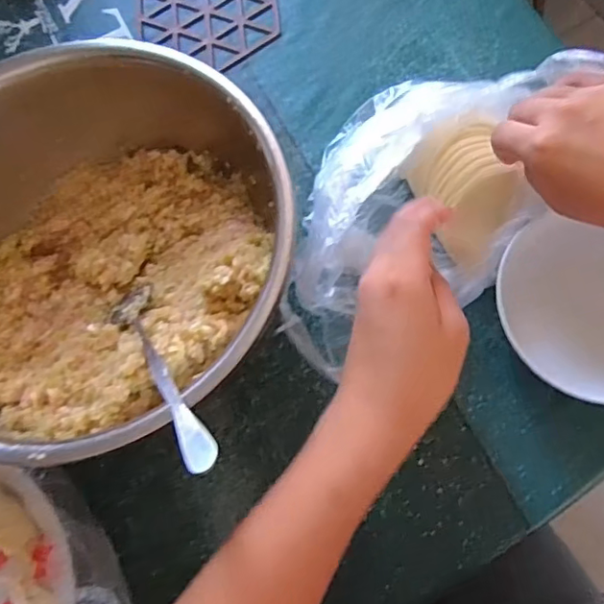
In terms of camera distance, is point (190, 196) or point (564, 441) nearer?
point (564, 441)

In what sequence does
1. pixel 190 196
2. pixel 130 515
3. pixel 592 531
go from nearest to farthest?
pixel 130 515, pixel 190 196, pixel 592 531

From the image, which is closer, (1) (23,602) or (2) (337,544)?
(2) (337,544)

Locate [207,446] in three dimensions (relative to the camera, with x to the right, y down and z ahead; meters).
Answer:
(-0.043, 0.066, 0.272)

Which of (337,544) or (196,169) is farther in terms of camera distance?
(196,169)

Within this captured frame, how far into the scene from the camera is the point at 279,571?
0.886 ft

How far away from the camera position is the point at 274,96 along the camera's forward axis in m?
0.477

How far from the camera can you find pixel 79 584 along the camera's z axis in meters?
0.353

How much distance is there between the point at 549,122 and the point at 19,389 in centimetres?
34.5

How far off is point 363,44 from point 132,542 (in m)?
0.421

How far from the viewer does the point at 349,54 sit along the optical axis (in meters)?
0.483

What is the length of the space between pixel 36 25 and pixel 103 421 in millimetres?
393

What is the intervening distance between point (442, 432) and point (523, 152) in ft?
0.632

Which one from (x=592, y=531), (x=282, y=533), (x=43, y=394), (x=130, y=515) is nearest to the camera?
(x=282, y=533)

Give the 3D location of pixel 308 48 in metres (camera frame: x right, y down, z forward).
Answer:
(0.006, -0.223, 0.488)

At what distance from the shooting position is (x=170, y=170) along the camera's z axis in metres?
0.430

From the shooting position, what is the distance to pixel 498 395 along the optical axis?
1.276 ft

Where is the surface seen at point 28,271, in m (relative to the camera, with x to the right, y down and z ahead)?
(-0.199, -0.024, 0.432)

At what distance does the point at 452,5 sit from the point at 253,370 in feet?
1.184

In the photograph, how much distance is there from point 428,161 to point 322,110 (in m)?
0.124

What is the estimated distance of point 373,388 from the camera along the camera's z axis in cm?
28.6

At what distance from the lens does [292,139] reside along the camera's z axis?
464 mm

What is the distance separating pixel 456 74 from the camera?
467mm
